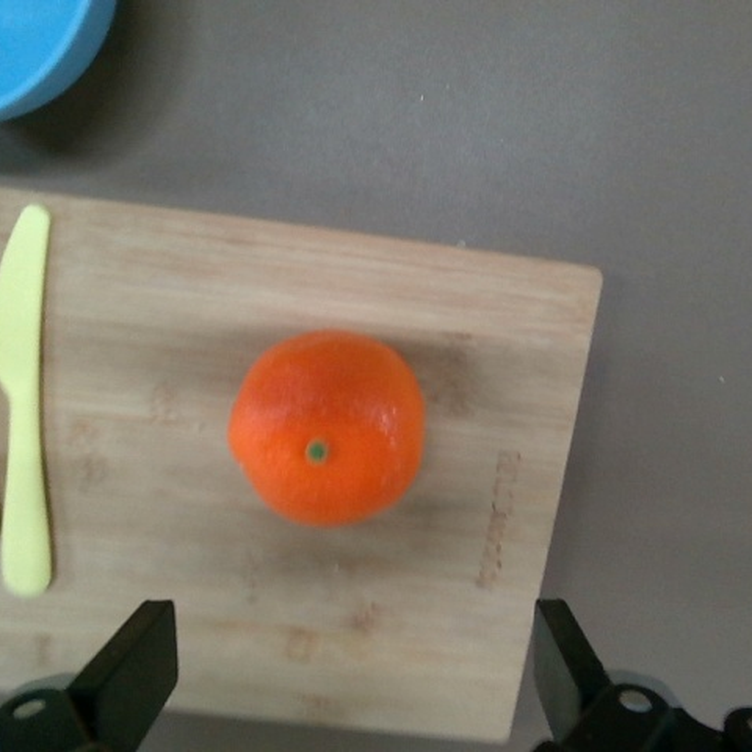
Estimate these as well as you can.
On which side, left or right, of the fingers is the orange? left
With 0.3 m more along my pointing direction, would I still be short of the board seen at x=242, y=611? Reply YES or NO. NO
From the jaws, how far left or right is the board, in m? Round it. Digits only. Use signs: + is right. -0.06
Guess how far the orange is from the lens. (in m) Round it. Digits only. 0.21
